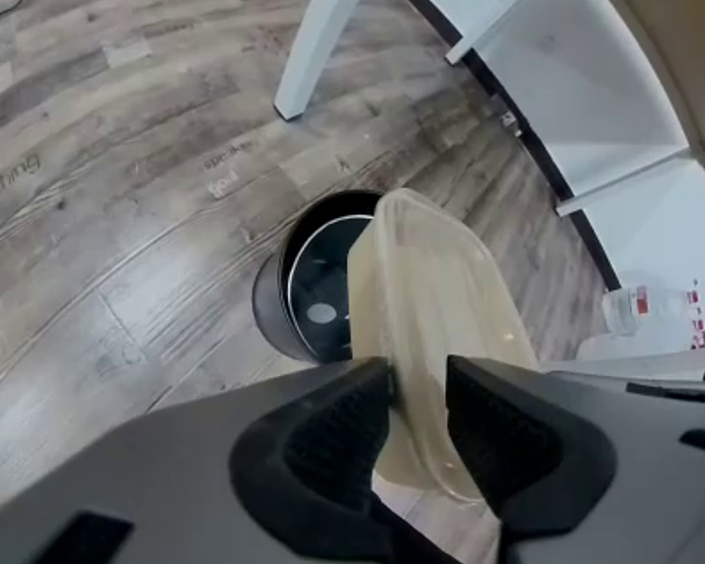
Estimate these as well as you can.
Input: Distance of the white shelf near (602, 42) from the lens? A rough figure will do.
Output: 15 inches
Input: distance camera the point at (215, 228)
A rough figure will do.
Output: 16 inches
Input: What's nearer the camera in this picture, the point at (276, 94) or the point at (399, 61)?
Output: The point at (276, 94)
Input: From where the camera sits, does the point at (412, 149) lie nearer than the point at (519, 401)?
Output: No
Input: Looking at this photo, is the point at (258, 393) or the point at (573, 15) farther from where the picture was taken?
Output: The point at (573, 15)
